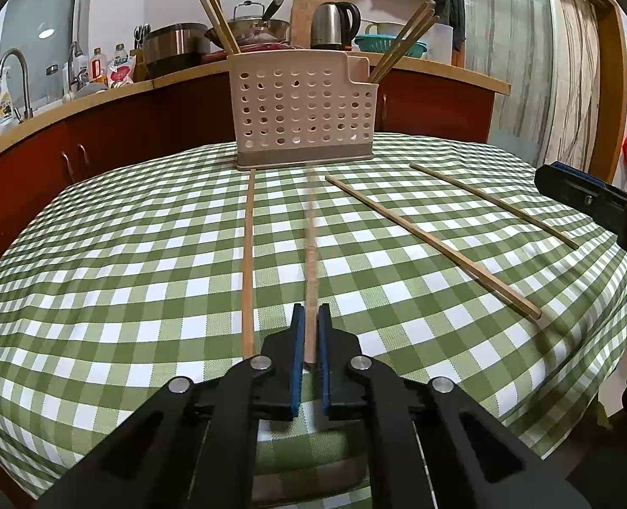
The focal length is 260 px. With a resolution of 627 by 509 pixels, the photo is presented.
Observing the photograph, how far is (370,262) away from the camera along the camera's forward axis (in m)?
0.17

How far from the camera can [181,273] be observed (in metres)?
0.16

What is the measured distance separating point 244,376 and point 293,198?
19.0cm

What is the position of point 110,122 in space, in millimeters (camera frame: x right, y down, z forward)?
(-591, -380, 517)

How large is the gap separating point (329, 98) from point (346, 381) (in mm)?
296

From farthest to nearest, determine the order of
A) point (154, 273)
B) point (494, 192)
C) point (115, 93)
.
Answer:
point (115, 93), point (494, 192), point (154, 273)

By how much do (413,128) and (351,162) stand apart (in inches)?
18.10

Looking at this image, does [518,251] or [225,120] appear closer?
[518,251]

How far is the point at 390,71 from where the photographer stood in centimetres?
55.0

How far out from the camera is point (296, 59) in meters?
0.23

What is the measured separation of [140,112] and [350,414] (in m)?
0.95

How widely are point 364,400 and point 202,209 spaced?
216mm

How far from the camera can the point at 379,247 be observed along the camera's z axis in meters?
0.18

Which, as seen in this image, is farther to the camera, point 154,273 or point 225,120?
point 225,120

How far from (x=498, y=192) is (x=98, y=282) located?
43.1cm

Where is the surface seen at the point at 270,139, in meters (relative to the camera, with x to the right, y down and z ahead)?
(-0.052, -0.137, 0.288)

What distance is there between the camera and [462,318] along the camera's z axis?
12.8 centimetres

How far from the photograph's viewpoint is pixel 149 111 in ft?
2.19

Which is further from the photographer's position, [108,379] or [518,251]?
[518,251]

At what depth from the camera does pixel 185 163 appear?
1.146ft

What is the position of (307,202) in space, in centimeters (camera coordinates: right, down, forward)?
(-0.6, -4.7, 23.5)

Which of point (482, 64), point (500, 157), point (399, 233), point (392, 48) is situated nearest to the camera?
point (399, 233)

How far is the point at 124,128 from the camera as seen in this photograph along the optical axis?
0.58 meters
